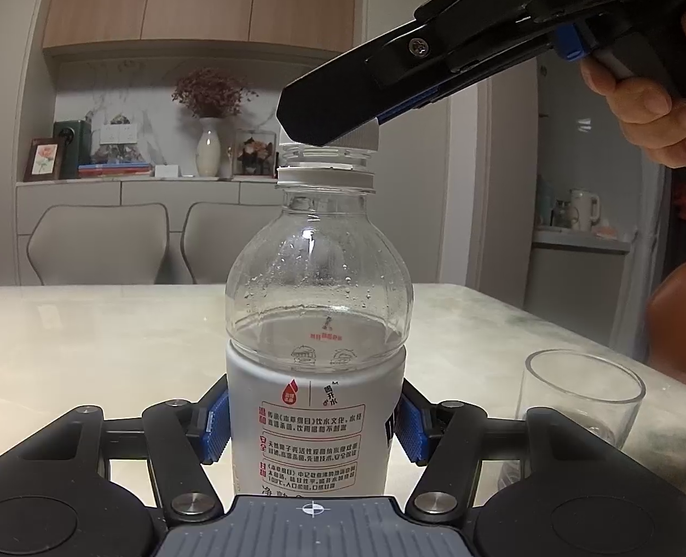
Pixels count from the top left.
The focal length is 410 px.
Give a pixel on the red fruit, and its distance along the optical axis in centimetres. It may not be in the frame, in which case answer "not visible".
not visible
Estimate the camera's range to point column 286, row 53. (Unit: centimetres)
Approximately 148 centimeters
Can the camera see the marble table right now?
Yes
